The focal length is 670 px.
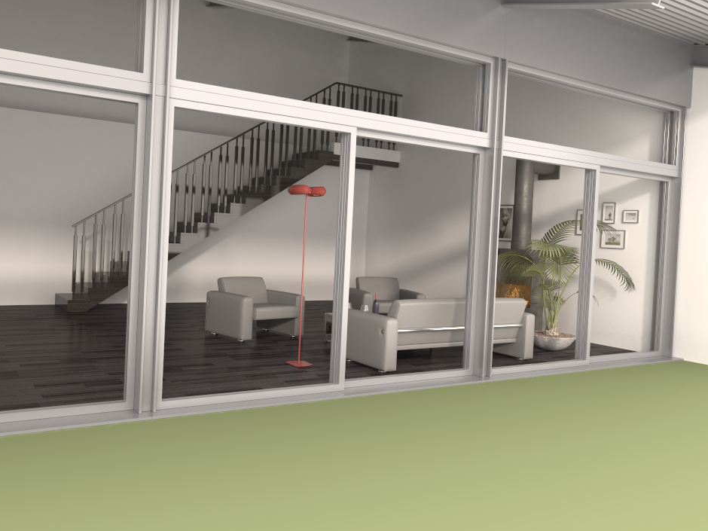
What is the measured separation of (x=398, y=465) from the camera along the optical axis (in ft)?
12.8

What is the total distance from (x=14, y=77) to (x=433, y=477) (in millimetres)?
3516

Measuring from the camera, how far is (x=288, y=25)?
1362cm

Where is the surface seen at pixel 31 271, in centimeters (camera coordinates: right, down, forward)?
(-502, 9, 1036)

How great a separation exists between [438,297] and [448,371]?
5.62 m

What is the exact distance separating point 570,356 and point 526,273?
1115 mm

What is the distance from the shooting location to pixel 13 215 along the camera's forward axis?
10.2 metres

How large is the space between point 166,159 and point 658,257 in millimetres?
6357

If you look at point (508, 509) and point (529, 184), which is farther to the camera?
point (529, 184)

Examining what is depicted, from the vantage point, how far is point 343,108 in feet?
17.8

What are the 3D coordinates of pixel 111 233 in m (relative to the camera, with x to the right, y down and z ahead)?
(-4.00, -0.52, 10.99)

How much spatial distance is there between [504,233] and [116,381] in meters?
6.80

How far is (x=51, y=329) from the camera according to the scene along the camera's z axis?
813cm

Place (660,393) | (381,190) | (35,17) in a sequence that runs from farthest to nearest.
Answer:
(381,190)
(35,17)
(660,393)

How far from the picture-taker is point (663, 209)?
8237 millimetres

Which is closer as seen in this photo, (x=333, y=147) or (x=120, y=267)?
(x=120, y=267)

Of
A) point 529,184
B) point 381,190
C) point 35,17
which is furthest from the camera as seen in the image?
point 381,190

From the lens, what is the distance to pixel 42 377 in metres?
5.62

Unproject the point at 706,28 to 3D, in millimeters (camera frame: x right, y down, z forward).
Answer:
(3667, -2458, 6896)

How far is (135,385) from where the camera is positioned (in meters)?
4.69

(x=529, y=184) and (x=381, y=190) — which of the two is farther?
(x=381, y=190)

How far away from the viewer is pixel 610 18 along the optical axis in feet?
23.5

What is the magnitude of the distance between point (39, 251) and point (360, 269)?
6089 mm
